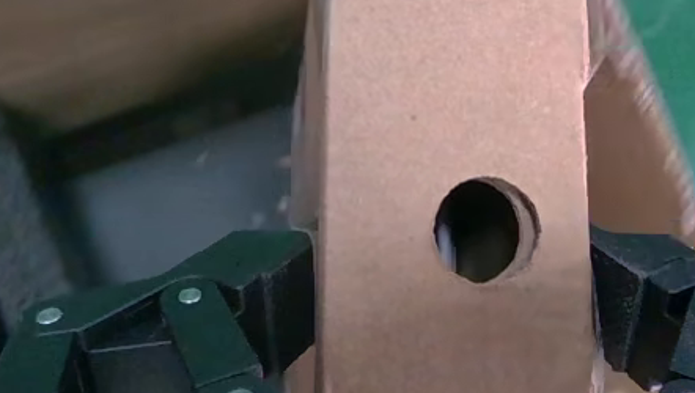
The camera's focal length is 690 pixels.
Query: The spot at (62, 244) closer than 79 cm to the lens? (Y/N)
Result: Y
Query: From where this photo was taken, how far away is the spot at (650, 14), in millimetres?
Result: 572 mm
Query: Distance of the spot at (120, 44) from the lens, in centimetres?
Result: 42.9 cm
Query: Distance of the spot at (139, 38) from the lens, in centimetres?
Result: 42.9 cm
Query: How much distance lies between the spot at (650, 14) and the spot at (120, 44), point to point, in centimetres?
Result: 43.1 cm
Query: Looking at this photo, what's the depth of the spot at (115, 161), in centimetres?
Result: 52.0 cm
